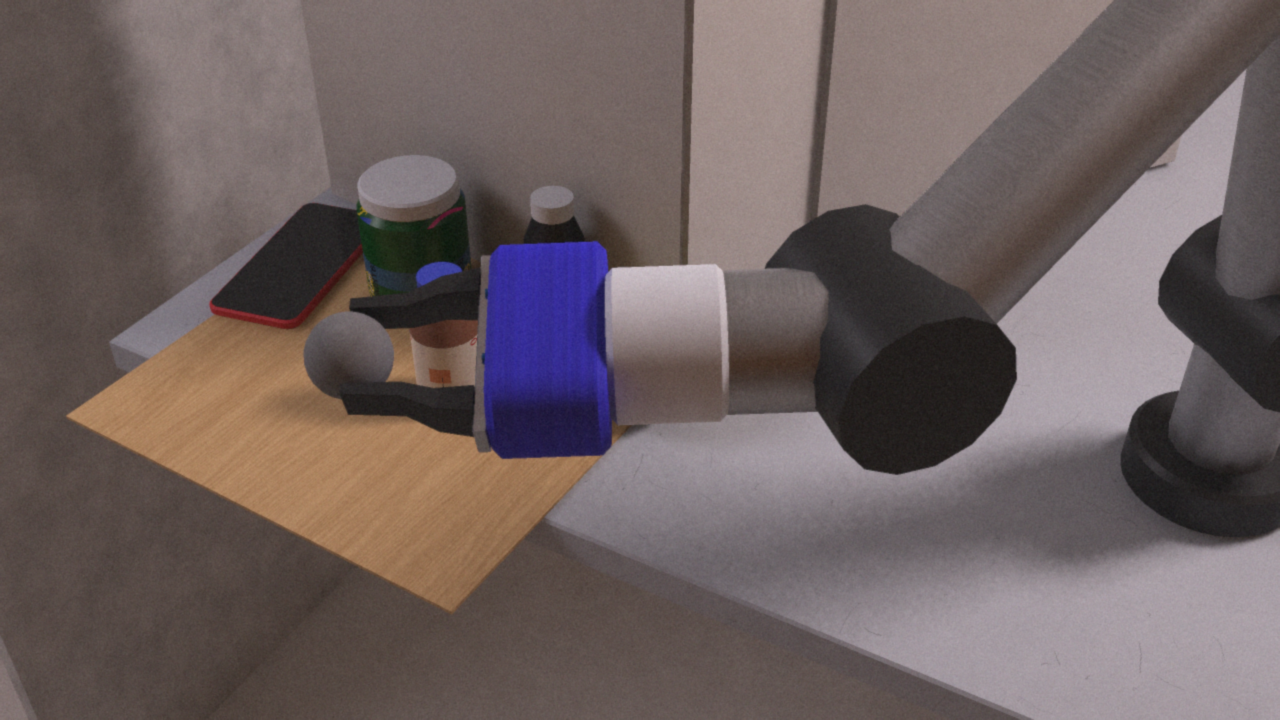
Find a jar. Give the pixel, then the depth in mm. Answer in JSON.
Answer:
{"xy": [410, 221], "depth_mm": 969}

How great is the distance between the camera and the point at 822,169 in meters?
1.035

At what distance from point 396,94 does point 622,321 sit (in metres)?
0.532

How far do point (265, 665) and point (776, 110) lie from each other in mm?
1254

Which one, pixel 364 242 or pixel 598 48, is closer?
pixel 598 48

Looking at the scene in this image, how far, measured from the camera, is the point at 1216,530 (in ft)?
2.750

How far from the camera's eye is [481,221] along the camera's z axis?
3.454 feet

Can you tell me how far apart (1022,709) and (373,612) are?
4.443 feet

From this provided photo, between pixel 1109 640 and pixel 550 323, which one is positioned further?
pixel 1109 640

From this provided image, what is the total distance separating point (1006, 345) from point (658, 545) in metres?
0.329

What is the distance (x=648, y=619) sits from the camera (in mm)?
1938

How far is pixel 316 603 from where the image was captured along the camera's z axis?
6.403 feet

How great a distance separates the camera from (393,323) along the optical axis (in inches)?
24.58

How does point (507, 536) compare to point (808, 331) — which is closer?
point (808, 331)

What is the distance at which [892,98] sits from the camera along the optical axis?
102.3 centimetres

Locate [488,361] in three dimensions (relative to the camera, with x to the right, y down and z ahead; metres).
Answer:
(-0.064, 0.001, 0.577)

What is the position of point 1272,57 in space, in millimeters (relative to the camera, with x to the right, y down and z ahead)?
(315, -151, 676)

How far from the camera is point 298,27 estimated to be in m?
1.549
